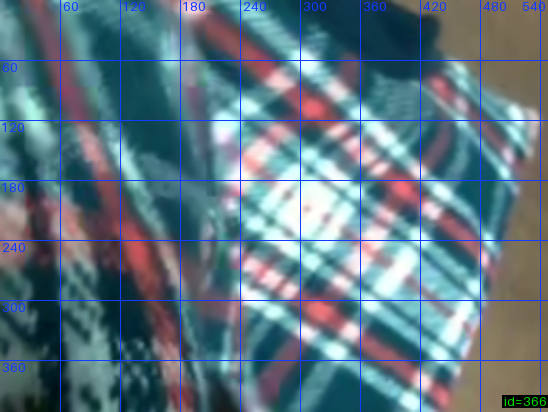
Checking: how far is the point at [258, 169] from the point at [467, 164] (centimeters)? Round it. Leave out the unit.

6

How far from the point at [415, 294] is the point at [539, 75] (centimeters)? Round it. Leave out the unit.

15

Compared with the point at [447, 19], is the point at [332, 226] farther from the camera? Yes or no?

no

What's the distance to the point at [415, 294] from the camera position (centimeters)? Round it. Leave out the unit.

21

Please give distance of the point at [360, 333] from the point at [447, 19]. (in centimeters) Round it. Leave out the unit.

13

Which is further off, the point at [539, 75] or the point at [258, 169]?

point at [539, 75]

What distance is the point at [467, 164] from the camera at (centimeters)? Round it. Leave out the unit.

22

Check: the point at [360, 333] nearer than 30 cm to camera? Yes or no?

yes

